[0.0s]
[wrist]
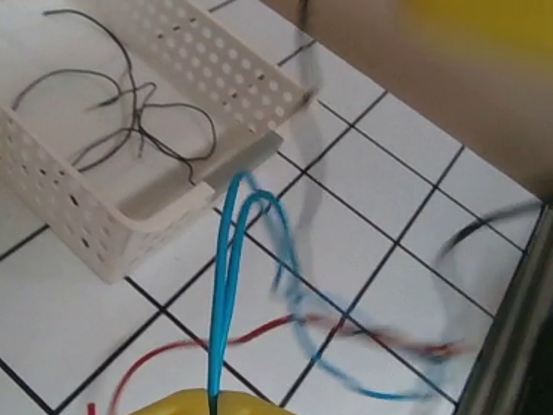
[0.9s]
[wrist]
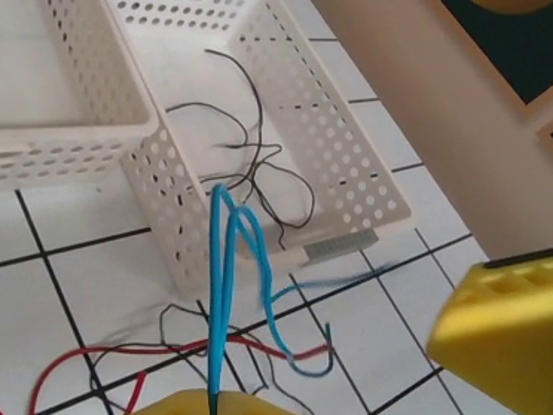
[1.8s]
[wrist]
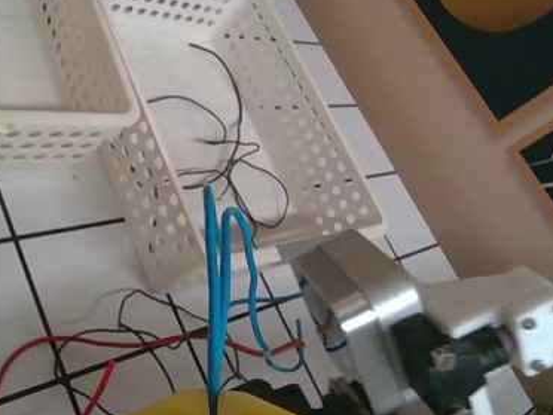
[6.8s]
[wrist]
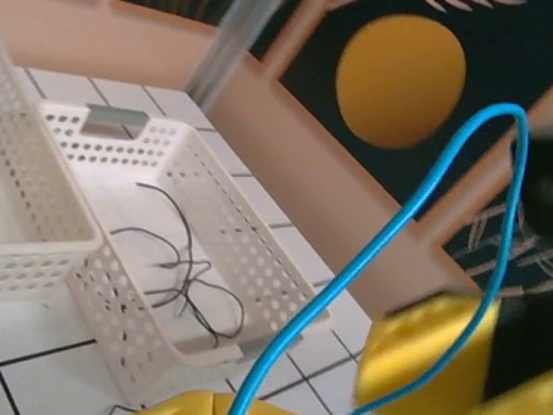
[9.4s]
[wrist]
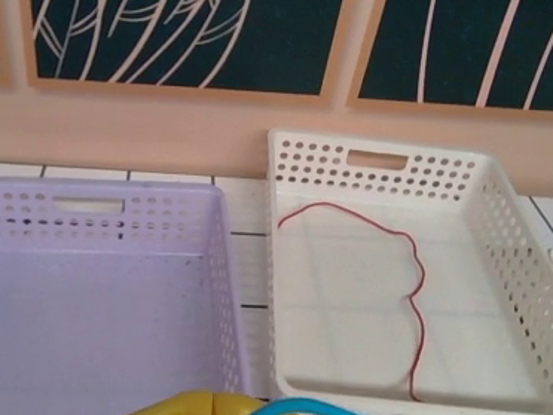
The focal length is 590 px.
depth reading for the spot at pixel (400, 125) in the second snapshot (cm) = 81.6
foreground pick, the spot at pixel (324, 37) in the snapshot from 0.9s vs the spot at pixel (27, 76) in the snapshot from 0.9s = spot at pixel (27, 76) in the snapshot from 0.9s
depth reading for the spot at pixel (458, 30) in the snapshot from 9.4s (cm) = 63.6
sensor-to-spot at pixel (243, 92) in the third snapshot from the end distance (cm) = 61.2
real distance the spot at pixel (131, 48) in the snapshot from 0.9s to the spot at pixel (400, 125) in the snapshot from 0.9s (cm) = 47.8
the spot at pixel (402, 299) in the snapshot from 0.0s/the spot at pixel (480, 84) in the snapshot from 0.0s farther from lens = spot at pixel (480, 84) in the snapshot from 0.0s
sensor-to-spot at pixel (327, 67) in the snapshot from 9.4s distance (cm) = 64.2
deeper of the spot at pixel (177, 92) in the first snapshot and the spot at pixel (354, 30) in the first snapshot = spot at pixel (354, 30) in the first snapshot
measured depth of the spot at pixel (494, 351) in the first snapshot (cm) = 48.6
